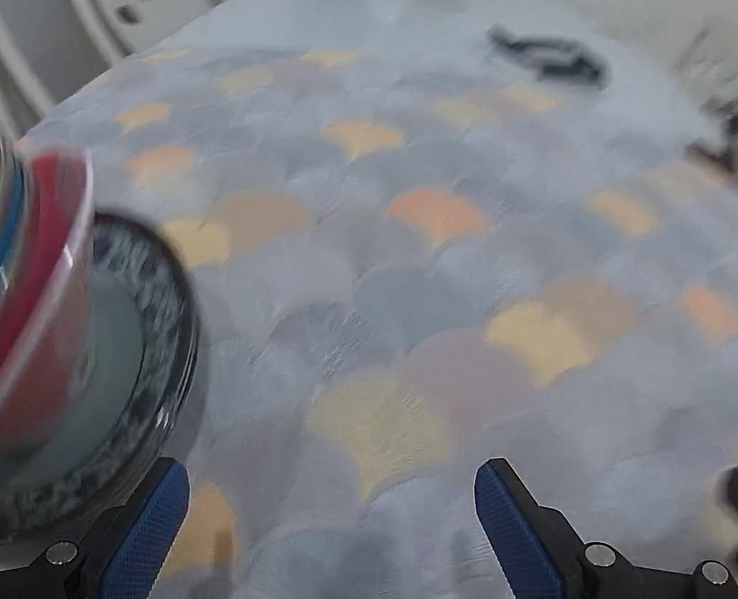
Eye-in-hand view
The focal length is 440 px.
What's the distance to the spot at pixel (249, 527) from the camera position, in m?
Its depth is about 0.148 m.
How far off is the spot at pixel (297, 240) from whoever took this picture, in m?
0.238 m or so.
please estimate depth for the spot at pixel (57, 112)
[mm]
Depth: 330 mm.
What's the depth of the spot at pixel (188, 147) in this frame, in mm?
That's 289 mm.
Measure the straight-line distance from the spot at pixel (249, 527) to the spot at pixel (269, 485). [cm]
roughly 1.9 cm
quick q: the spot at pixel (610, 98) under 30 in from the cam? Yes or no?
yes
